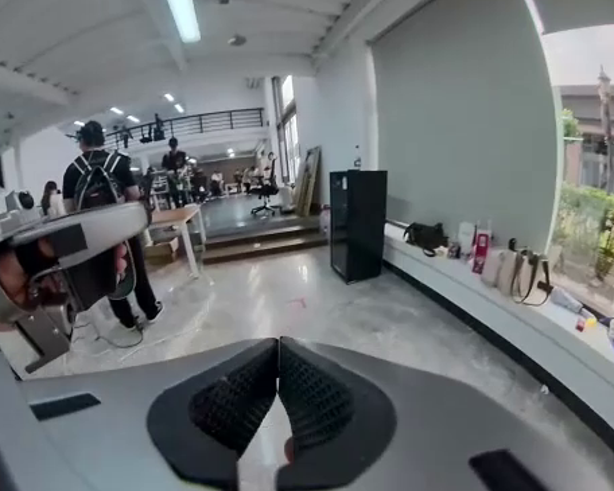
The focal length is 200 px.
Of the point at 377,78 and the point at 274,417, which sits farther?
the point at 377,78

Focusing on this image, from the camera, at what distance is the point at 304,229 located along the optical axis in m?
3.108

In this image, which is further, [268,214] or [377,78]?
[268,214]

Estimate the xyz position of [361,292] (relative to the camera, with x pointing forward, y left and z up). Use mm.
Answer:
(1834, -496, -425)

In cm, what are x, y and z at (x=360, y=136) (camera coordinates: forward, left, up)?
(232.9, -68.5, 133.0)

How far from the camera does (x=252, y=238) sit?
2882 millimetres

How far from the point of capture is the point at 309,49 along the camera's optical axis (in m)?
2.307

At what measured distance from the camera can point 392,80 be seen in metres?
1.709

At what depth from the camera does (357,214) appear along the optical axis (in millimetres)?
1805

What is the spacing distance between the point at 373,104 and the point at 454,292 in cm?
211.3

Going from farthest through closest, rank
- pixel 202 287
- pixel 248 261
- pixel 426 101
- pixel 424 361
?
pixel 248 261 > pixel 202 287 > pixel 426 101 > pixel 424 361

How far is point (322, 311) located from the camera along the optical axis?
161.5 cm

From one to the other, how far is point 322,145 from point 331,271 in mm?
2182

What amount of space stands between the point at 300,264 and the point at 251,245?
0.850 metres

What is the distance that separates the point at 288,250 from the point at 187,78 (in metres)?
2.920

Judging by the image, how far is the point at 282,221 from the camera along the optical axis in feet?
11.078

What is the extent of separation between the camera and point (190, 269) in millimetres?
2339
